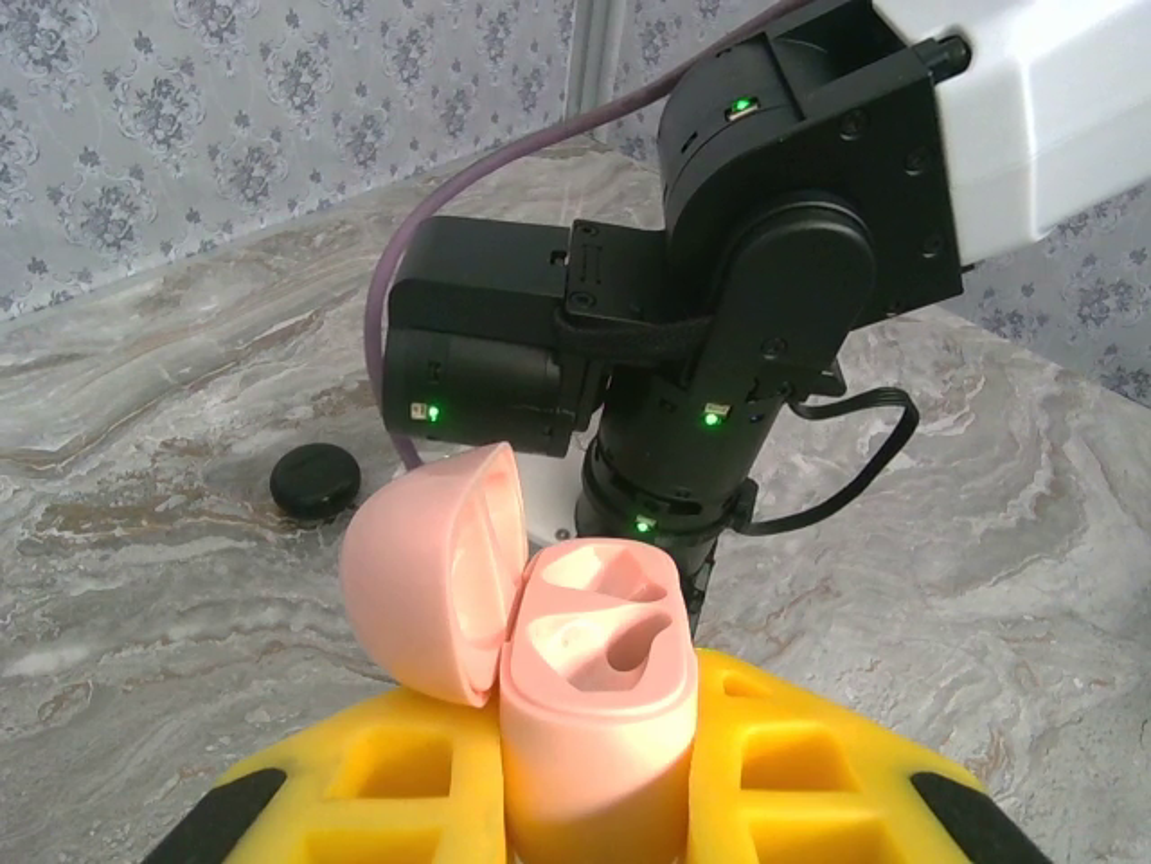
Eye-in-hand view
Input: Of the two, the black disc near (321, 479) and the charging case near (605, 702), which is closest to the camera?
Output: The charging case.
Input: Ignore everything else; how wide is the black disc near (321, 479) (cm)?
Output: 4.9 cm.
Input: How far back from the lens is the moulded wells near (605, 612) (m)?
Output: 0.078 m.
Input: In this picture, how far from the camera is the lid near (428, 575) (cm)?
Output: 6.5 cm.
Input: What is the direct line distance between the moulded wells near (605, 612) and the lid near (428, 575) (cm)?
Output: 2.2 cm.
